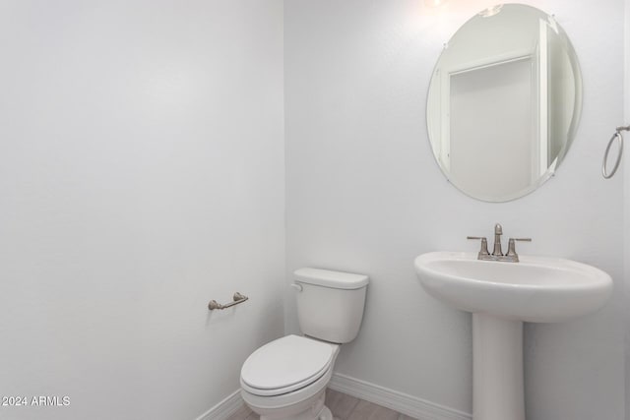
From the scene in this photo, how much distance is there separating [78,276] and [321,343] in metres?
1.03

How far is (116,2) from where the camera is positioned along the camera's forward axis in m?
1.12

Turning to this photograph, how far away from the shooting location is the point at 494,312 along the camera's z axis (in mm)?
1018

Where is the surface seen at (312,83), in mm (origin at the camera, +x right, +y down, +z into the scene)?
(-15, -768, 1855)

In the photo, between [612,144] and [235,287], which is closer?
[612,144]

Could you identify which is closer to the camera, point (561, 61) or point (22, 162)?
point (22, 162)

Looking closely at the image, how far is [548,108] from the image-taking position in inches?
50.9

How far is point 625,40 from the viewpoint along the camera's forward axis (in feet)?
3.76

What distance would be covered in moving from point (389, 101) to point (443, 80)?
0.27 meters

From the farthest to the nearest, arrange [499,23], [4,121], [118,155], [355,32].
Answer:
[355,32]
[499,23]
[118,155]
[4,121]

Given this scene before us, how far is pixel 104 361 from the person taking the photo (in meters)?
1.11

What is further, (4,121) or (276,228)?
(276,228)

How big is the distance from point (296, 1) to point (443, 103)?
1.15 metres

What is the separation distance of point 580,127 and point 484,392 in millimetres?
1135

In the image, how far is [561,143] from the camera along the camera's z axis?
126cm

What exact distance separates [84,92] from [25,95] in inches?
6.3

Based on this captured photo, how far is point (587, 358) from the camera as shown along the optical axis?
1230 millimetres

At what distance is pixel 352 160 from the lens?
5.64ft

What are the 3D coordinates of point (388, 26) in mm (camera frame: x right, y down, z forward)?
(380, -954, 1591)

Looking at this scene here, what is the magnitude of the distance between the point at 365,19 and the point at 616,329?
1.80 metres

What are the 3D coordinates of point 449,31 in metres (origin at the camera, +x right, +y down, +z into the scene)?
(0.63, -0.84, 1.44)

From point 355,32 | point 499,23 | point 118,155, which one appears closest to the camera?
point 118,155

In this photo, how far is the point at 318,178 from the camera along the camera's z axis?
1844 millimetres
